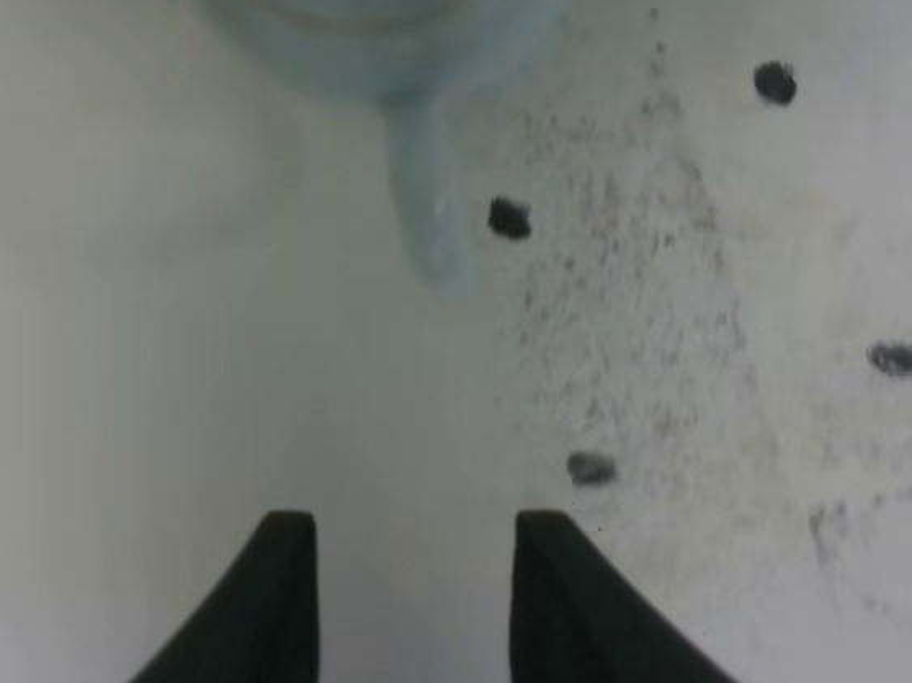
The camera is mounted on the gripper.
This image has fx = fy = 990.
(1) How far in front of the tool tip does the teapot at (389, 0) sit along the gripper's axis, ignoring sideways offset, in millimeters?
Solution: 118 millimeters
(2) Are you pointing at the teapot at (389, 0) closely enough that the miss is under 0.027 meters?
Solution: No
